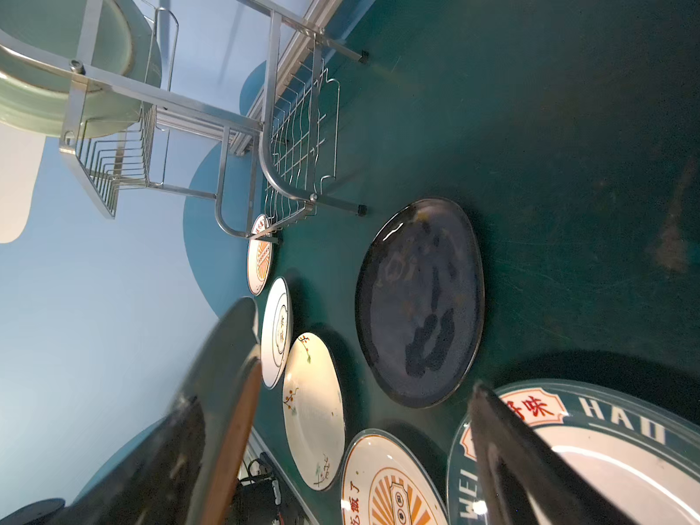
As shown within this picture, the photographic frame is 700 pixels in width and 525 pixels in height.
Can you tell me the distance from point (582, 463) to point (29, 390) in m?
0.916

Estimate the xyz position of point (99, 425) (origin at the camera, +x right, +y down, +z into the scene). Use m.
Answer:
(-0.573, 0.347, 0.658)

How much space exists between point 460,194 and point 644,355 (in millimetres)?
163

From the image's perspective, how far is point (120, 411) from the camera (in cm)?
68.1

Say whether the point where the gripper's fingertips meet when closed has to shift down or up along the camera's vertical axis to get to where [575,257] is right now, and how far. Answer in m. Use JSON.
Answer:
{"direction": "up", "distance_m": 0.048}

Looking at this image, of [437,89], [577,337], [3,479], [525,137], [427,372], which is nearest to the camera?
[577,337]

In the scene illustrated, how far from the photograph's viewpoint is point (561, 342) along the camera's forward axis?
0.214 m

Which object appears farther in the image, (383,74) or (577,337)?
(383,74)

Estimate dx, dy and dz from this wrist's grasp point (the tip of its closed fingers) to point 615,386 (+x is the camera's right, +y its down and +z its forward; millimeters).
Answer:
(163, 24, 94)

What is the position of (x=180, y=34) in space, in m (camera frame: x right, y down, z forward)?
(-0.315, -0.396, 0.496)

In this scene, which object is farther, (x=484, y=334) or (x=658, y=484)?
(x=484, y=334)

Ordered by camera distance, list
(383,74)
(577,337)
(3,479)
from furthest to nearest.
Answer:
1. (3,479)
2. (383,74)
3. (577,337)

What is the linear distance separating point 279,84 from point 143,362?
686 mm

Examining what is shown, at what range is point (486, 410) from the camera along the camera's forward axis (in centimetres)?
9.1

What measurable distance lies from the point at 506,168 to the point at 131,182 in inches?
22.75

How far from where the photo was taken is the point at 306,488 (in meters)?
0.490

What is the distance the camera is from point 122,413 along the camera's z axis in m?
0.682

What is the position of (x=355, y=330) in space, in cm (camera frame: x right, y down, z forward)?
(0.7, 8.4, 40.8)

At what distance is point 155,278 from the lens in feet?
2.381

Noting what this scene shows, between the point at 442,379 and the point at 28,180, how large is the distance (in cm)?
89.6

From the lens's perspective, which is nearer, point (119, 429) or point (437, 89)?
point (437, 89)

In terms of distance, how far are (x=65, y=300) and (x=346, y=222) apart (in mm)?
674

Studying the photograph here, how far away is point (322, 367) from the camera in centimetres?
45.8

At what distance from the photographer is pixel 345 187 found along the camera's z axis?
1.512 feet

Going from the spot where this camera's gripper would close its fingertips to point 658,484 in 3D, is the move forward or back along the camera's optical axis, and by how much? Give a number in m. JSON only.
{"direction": "forward", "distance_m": 0.073}

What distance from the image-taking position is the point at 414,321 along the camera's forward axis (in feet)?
1.010

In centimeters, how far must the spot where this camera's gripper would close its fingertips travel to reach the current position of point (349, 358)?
32.7
